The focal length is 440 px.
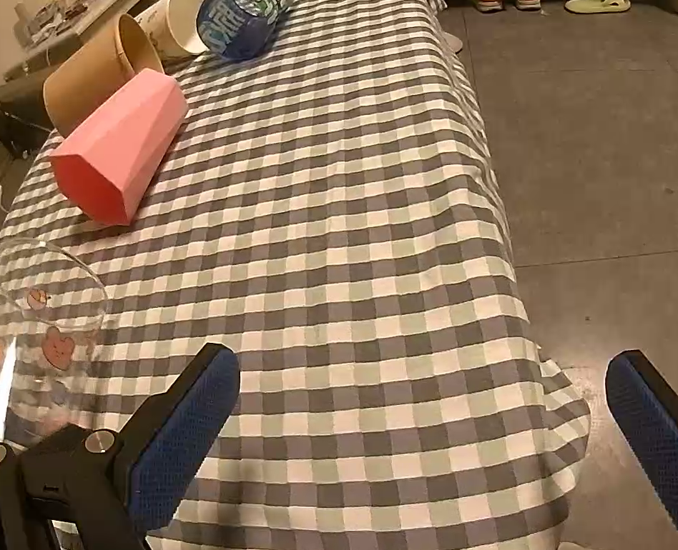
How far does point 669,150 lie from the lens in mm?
755

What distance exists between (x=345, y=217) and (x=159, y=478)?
0.157 meters

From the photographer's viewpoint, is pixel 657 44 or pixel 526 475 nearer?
pixel 526 475

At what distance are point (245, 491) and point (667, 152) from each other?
1031mm

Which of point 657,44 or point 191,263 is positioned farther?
point 657,44

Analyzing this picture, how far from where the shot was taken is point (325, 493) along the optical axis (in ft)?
0.487

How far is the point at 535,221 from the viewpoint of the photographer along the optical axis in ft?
2.546

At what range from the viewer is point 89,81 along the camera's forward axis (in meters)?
0.278

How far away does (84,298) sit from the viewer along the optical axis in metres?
0.239

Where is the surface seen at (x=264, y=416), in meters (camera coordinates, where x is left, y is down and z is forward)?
(0.032, 0.057, 0.171)

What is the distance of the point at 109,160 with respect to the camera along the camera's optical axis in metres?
0.227

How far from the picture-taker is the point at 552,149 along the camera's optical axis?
0.854 meters

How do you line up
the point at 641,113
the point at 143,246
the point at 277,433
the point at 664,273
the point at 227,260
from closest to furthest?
the point at 277,433 → the point at 227,260 → the point at 143,246 → the point at 664,273 → the point at 641,113

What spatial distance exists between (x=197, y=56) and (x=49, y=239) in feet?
0.712

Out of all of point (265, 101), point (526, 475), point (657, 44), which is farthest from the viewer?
point (657, 44)

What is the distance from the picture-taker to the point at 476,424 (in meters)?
0.145

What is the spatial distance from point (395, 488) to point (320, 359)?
5.9cm

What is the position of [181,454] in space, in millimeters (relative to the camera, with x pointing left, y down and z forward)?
(35, 39, 86)

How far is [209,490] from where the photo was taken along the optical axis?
6.30 inches

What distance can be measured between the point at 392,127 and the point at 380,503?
192mm

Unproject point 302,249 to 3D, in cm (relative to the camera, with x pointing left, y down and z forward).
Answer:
(1.7, -1.2, 21.0)

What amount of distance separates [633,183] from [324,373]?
86.2 cm
